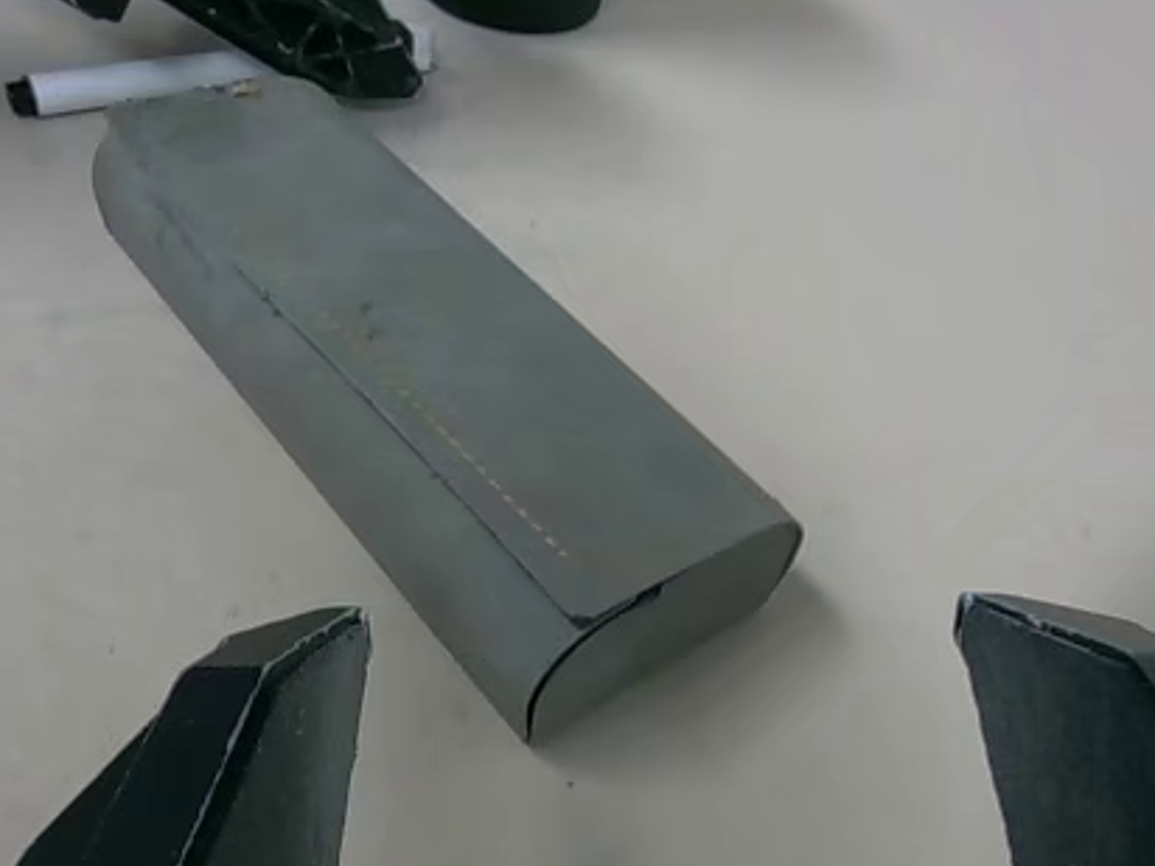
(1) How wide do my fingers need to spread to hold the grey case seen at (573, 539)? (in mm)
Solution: Around 52 millimetres, I'd say.
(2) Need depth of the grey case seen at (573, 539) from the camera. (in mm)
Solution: Close to 156 millimetres.
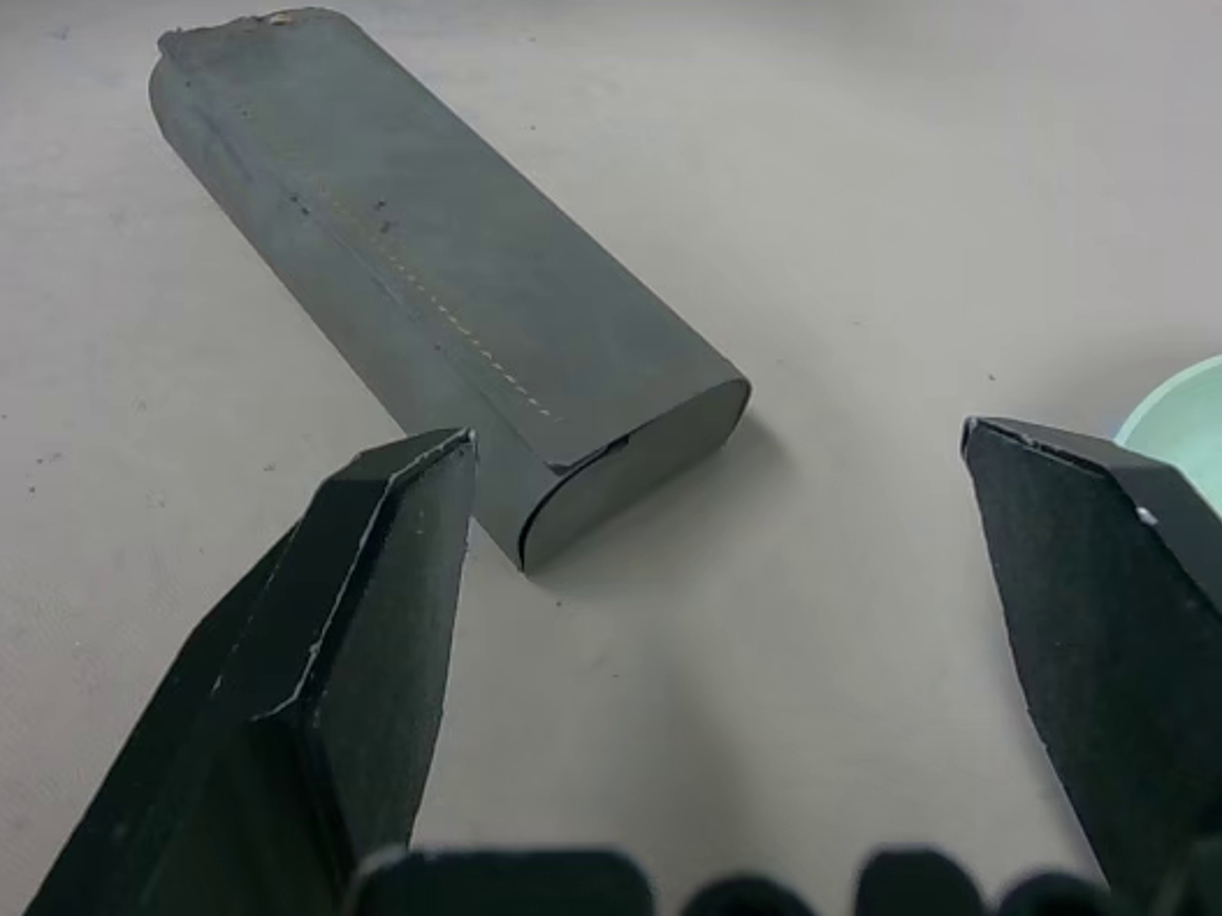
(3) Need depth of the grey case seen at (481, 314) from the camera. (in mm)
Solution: Close to 159 millimetres.
